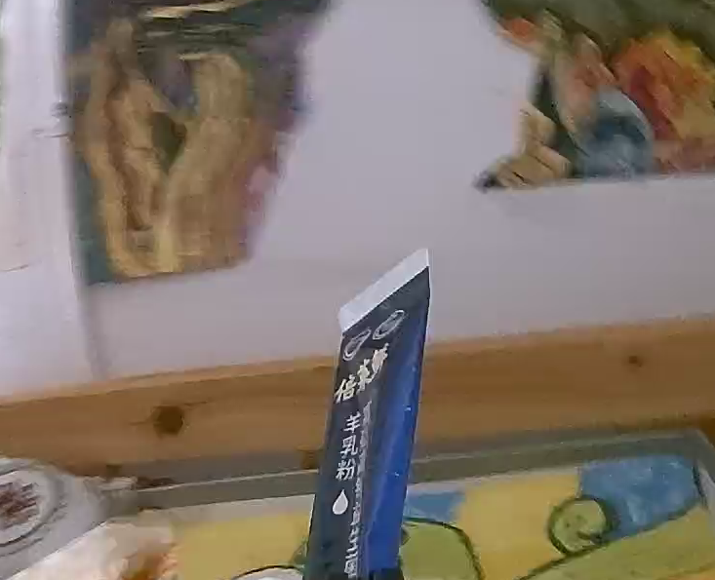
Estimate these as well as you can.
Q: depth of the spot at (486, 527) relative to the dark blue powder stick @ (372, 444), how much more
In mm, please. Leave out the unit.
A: 217
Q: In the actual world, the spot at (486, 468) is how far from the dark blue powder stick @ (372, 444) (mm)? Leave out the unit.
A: 264
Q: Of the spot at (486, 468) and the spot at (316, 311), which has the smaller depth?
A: spot at (486, 468)
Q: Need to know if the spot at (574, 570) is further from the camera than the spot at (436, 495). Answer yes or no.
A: no
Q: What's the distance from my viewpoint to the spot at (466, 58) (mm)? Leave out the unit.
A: 460
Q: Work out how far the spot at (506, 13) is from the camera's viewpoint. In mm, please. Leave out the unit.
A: 452
